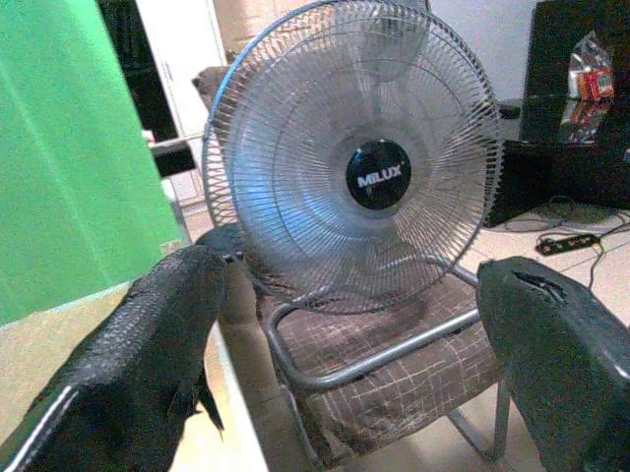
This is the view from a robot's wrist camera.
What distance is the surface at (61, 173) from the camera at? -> The depth is 35.4 cm.
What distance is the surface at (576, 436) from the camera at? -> The depth is 6.6 cm.
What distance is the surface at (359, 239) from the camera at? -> The depth is 54.3 cm.
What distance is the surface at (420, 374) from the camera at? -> The depth is 60.5 cm.
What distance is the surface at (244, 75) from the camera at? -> The depth is 47.8 cm.
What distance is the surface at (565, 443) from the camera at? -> The depth is 6.9 cm.
